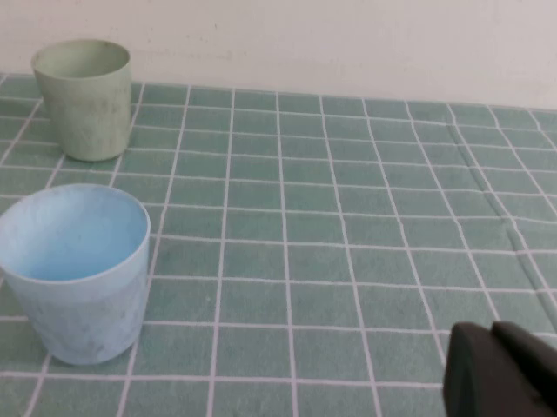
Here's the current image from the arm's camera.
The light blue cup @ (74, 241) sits 32 cm from the camera.
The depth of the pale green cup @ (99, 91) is 42 cm.
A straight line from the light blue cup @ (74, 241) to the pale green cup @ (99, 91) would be 15 cm long.
